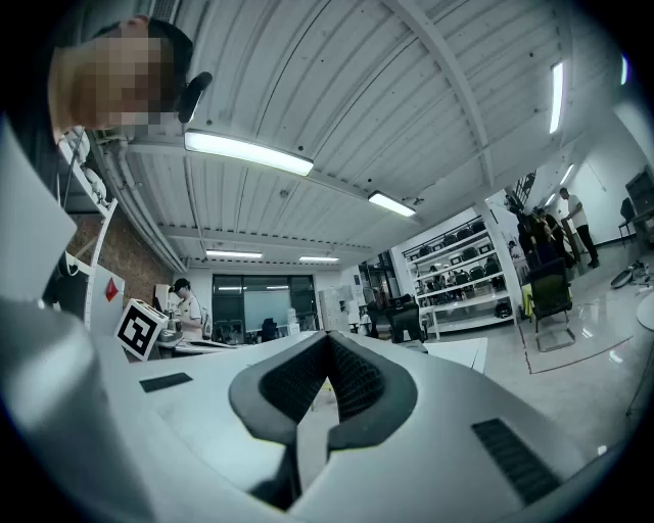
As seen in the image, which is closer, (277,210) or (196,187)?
(196,187)

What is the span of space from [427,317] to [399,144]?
3.998m

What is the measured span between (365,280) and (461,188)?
170.70 inches

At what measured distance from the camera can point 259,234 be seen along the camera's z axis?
10.856 ft

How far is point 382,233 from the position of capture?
4286 mm

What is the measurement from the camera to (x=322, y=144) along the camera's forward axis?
158.7 cm

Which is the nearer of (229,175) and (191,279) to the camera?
(229,175)

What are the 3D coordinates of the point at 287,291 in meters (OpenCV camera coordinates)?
(-1.406, 1.200, 5.212)

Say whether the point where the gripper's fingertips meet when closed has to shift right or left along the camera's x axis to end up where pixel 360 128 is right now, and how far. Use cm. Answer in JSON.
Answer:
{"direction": "right", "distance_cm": 37.4}

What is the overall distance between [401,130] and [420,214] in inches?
98.83

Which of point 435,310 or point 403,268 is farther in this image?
point 403,268

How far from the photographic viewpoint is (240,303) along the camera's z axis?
4.424 metres

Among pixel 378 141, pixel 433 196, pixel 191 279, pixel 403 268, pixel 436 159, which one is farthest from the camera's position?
pixel 403 268

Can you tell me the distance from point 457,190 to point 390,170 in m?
1.934

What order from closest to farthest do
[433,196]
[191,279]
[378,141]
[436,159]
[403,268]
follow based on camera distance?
[378,141] → [436,159] → [433,196] → [191,279] → [403,268]

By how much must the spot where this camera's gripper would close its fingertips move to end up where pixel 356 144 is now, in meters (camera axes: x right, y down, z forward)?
(0.354, -1.447, 1.536)

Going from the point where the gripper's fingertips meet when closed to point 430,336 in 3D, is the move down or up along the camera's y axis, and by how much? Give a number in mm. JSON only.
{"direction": "down", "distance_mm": 1819}

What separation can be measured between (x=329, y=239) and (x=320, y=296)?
216.7cm

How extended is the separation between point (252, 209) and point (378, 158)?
2.193 m

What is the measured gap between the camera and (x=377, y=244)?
511.0 cm

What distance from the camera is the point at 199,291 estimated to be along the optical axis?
12.369 feet

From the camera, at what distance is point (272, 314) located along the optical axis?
15.526ft

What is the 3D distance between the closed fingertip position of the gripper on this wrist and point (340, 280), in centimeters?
564.5

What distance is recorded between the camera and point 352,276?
5.916m

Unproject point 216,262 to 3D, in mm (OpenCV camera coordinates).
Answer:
(-3533, 149, 4254)

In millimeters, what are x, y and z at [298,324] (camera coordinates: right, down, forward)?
(-930, 2148, 4658)

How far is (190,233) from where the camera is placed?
8.092ft
